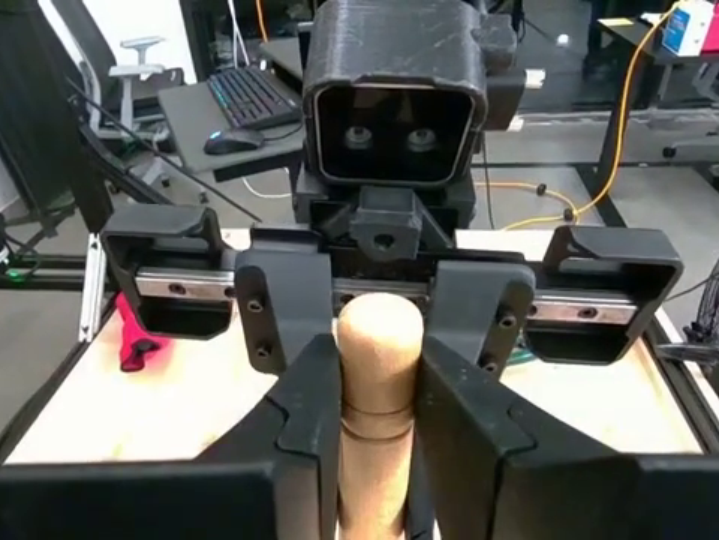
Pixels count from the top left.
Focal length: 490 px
viewer distance to the handle near (381, 374) (cm) ... 9
the spot at pixel (569, 101) ↔ the spot at pixel (436, 414) distance (cm) ... 385
Distance (the handle near (381, 374), the spot at pixel (486, 399)) (cm) ... 2
depth of the spot at pixel (324, 240) (cm) ... 16
more remote of the spot at pixel (682, 417) and the spot at pixel (486, 399) ... spot at pixel (682, 417)
the spot at pixel (569, 101) range from camera (cm) ... 344
the spot at pixel (177, 186) depth value (cm) ... 282
